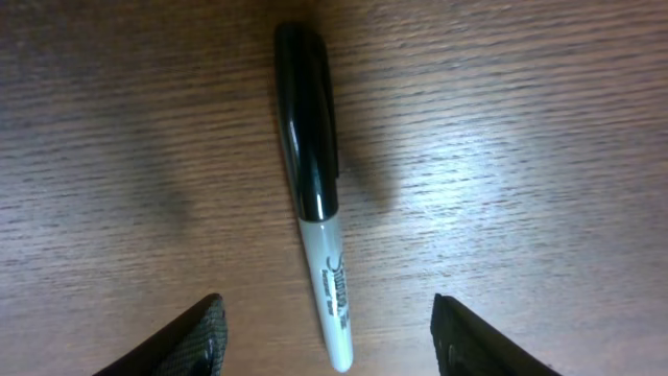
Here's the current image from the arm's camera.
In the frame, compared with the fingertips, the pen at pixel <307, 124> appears higher.
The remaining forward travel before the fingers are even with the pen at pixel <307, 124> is 1 centimeter.
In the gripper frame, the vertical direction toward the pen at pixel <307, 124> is up.
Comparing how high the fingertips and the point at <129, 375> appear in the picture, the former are higher.
